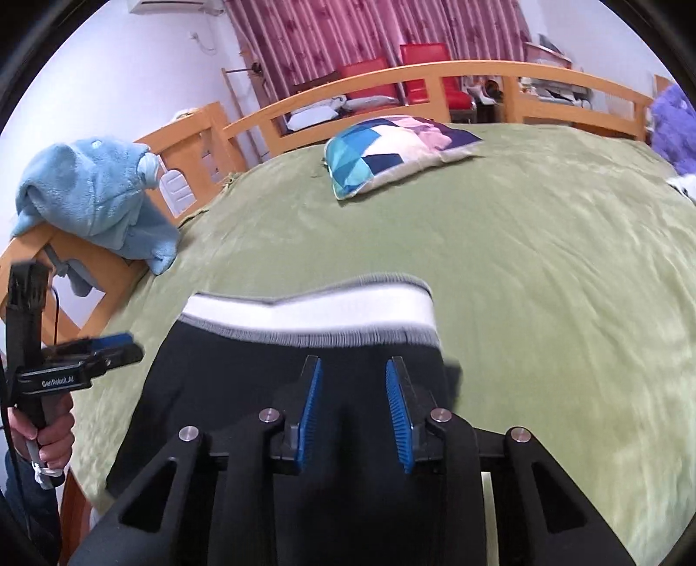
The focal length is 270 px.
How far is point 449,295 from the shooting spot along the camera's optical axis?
0.910 ft

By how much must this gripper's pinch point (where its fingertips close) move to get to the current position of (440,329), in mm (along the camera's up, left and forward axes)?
(4, -83, 122)

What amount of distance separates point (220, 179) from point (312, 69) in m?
1.506

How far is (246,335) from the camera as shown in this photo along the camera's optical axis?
227 millimetres

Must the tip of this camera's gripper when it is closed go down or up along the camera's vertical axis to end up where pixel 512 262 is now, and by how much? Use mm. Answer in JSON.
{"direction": "up", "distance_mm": 78}

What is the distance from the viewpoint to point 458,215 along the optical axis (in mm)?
381

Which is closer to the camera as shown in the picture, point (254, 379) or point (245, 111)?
point (254, 379)

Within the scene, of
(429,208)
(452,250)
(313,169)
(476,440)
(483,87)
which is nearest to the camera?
(476,440)

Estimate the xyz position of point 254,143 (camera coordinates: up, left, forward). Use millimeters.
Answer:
(1269, 817, 1848)

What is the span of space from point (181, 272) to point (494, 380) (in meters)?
0.641

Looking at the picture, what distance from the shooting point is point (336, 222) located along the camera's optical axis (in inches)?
18.26

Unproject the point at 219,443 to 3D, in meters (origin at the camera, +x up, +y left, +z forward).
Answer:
(-0.045, 0.041, 0.066)

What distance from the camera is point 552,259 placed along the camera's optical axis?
0.268 m

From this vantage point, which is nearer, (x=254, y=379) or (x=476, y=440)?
(x=476, y=440)

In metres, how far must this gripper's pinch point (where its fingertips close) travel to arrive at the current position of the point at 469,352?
0.141

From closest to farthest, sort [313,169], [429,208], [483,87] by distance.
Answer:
[429,208] < [313,169] < [483,87]

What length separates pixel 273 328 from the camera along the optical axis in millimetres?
224

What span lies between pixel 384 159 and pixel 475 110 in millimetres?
1304

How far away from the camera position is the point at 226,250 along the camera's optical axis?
20.99 inches

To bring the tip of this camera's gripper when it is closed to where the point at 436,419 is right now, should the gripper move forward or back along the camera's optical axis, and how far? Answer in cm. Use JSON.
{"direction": "back", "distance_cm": 5.6}

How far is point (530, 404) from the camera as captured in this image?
171 millimetres

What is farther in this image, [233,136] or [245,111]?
[245,111]

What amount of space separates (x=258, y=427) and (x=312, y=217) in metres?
0.481

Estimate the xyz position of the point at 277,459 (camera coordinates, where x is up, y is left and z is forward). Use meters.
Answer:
(-0.045, 0.021, 0.062)

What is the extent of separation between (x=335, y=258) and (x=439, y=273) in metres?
0.153

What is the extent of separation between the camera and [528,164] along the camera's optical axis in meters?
0.459

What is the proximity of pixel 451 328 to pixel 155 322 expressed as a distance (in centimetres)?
51.8
